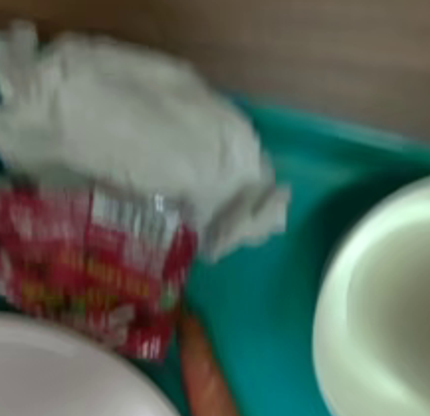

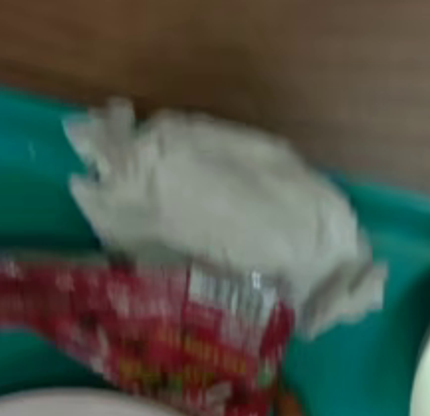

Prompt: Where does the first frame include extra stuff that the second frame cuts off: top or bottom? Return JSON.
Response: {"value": "bottom"}

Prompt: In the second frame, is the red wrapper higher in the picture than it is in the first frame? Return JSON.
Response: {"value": "no"}

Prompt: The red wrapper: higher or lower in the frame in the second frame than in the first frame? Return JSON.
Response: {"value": "lower"}

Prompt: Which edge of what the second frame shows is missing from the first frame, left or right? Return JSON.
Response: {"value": "left"}

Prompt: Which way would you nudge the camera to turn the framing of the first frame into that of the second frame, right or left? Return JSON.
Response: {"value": "left"}

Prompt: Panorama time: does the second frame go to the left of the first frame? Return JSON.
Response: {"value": "yes"}

